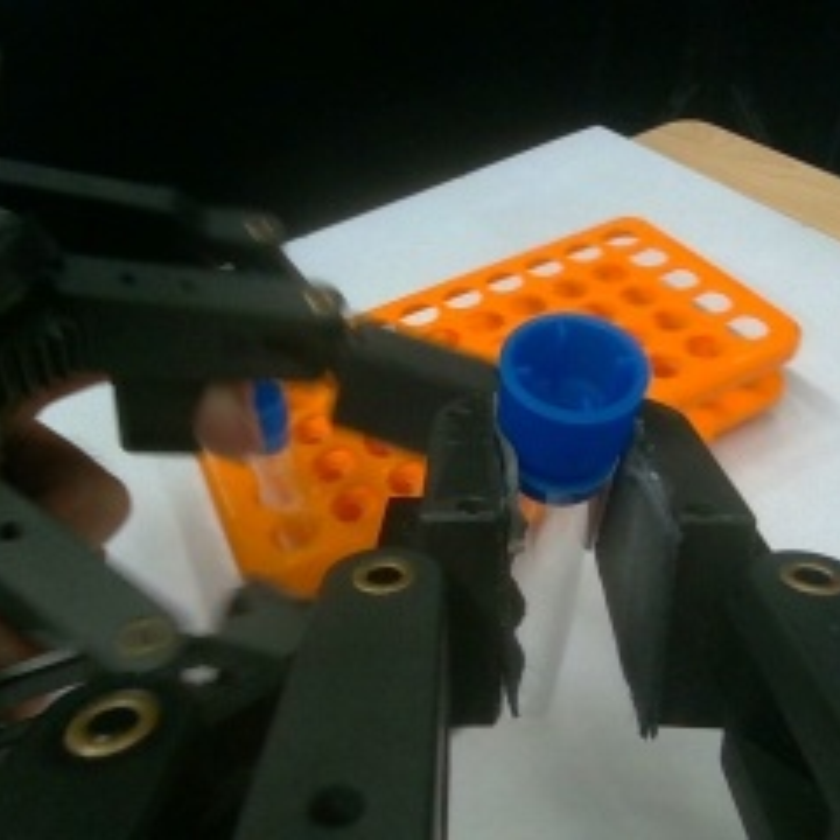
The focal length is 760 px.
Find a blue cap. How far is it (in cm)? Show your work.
Location: (575, 365)
Endpoints: (574, 316), (574, 502)
Size in the image = 502 - 316 = 186 px
True size: about 2.0 cm
Depth = focal length * true size / size in the image = 760 * 2.0 / 186 = 8.2 cm
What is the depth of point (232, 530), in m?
0.27
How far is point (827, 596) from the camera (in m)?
0.06
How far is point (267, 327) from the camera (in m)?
0.13
